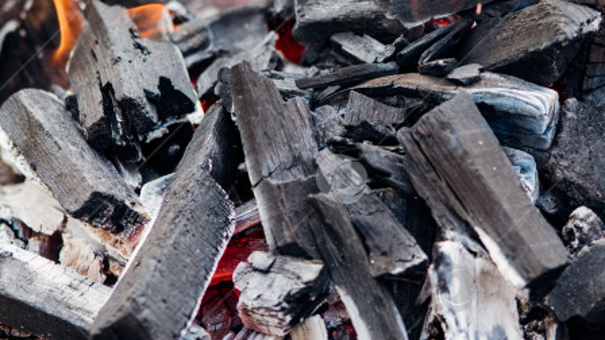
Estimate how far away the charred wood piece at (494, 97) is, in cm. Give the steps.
Edges: (362, 83), (551, 146)
Physical size ≈ 9.1 cm
Apparent size = √((551 − 362)² + (146 − 83)²) = 199 px
Focal length ≈ 2570 px
Depth = focal length × physical size ÷ apparent size = 2570 × 9.1 ÷ 199 = 117.5 cm
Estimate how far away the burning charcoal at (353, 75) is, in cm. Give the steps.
Edges: (299, 88), (397, 64)
Physical size ≈ 4.7 cm
Apparent size = √((397 − 299)² + (88 − 64)²) = 101 px
Depth = focal length × physical size ÷ apparent size = 2570 × 4.7 ÷ 101 = 119.6 cm
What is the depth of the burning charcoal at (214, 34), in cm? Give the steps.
Edges: (180, 51), (264, 10)
Physical size ≈ 4.8 cm
Apparent size = √((264 − 180)² + (51 − 10)²) = 93 px
Depth = focal length × physical size ÷ apparent size = 2570 × 4.8 ÷ 93 = 132.6 cm
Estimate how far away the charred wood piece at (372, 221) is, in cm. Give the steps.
Edges: (320, 151), (408, 278)
Physical size ≈ 6.9 cm
Apparent size = √((408 − 320)² + (278 − 151)²) = 155 px
Depth = focal length × physical size ÷ apparent size = 2570 × 6.9 ÷ 155 = 114.4 cm
